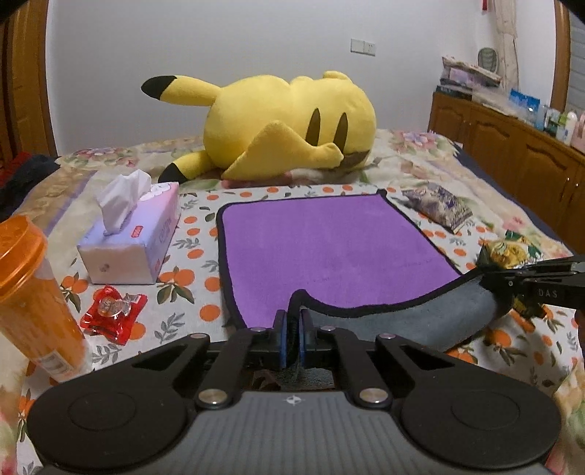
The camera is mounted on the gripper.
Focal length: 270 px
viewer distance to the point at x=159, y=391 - 5.7 centimeters
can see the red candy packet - yes
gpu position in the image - not in the image
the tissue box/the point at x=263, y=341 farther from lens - the tissue box
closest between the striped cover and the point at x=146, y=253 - not visible
